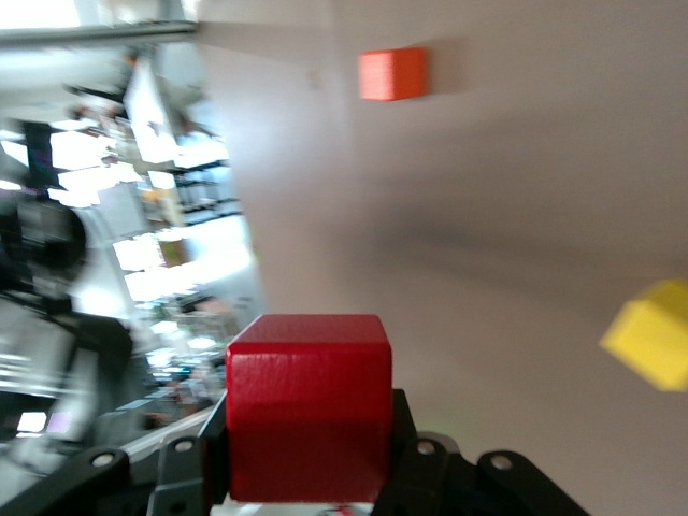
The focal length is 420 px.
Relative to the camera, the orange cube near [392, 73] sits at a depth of 42.5 centimetres.
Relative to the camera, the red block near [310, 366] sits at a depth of 12.5 centimetres.
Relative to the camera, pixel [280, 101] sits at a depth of 79.4 centimetres.
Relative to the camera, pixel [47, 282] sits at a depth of 26.0 centimetres.
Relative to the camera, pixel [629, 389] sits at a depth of 35.3 centimetres.
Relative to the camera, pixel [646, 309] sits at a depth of 27.4 centimetres.
